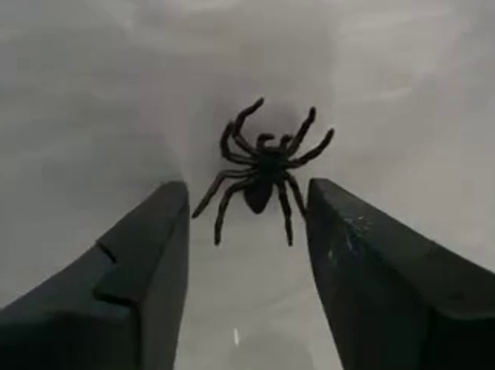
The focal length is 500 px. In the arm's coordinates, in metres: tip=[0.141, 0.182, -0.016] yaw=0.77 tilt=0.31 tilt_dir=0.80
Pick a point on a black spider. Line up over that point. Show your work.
Black spider: at (270, 161)
Going straight down, the gripper lands at: (258, 208)
Offset right in the picture: about 0.001 m
Offset up in the picture: about 0.013 m
Picture right, in the arm's axes = (cos(yaw), sin(yaw)) = (cos(0.77), sin(0.77)) = (0.718, 0.696)
Picture up, in the arm's axes = (-sin(yaw), cos(yaw)) = (-0.696, 0.718)
Move = offset right * picture right + offset up * picture up = 0.001 * (0.718, 0.696) + 0.013 * (-0.696, 0.718) = (-0.008, 0.010) m
New position = tip + move = (0.141, 0.182) + (-0.008, 0.010) = (0.133, 0.192) m
Length of the move = sqrt((-0.008)^2 + 0.010^2) = 0.013 m
Lined up before the move (within 0.02 m)? 0.013 < 0.02, so yes
